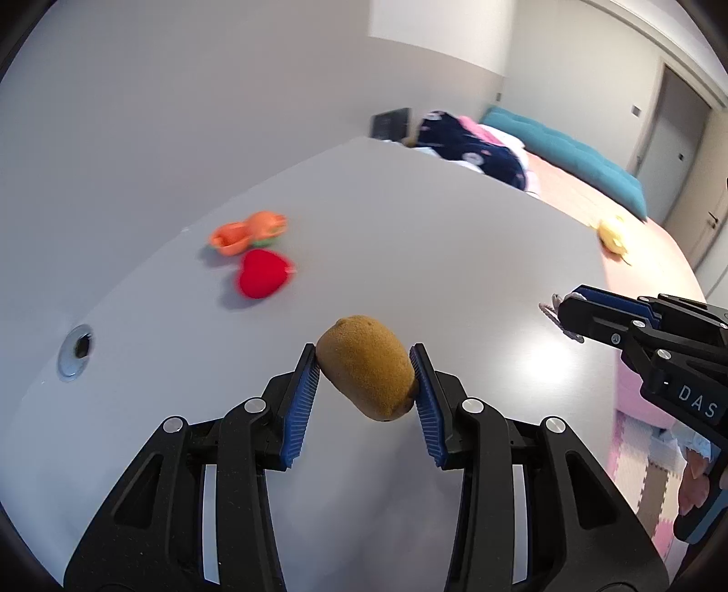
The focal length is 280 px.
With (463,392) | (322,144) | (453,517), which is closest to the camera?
(463,392)

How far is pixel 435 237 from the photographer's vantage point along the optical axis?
0.297 metres

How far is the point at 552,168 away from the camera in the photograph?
1.373 meters

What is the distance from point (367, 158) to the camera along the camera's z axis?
1.408 ft

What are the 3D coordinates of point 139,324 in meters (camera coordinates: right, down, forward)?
(-0.204, 0.030, 0.191)

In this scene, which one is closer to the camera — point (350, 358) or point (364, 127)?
point (350, 358)

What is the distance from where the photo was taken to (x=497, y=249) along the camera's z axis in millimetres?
293

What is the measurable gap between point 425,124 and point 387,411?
705mm

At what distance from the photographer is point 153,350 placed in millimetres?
178

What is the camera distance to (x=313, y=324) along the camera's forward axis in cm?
21.2

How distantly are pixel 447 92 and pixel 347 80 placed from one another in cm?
62.3

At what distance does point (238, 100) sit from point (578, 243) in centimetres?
50.1

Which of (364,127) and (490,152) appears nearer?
(364,127)

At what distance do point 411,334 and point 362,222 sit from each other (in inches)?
5.74

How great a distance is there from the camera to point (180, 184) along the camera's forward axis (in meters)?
0.247

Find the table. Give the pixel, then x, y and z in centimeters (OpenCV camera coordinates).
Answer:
(455,255), at (9.4, -3.6, 27.9)

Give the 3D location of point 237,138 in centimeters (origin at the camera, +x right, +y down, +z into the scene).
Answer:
(-15.7, -18.7, 28.2)

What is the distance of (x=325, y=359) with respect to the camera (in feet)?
0.322

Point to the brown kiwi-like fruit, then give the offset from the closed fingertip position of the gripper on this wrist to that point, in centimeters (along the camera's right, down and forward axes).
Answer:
(367,367), offset (0.1, -0.9, -3.9)
